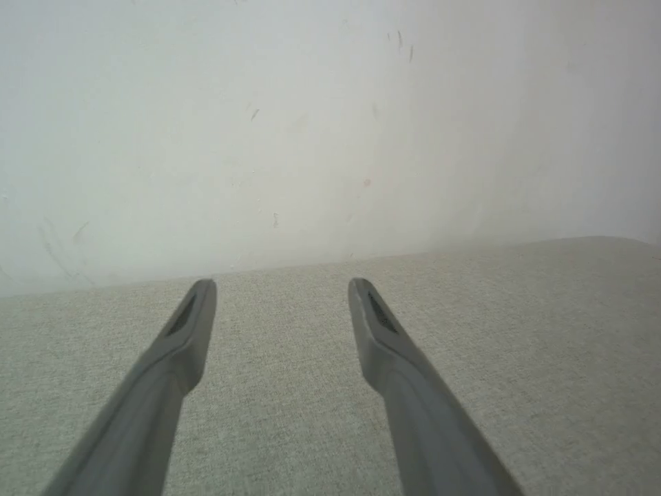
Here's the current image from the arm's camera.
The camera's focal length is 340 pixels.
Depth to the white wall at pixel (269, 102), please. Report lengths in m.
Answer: 0.355 metres.
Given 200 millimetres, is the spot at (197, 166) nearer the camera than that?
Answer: No.
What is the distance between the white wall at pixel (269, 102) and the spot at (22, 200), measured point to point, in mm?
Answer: 278 millimetres.
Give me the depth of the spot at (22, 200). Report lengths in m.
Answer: 0.310 metres.
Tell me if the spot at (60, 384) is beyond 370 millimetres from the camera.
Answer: No.
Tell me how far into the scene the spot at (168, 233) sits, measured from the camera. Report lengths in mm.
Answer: 387 millimetres.
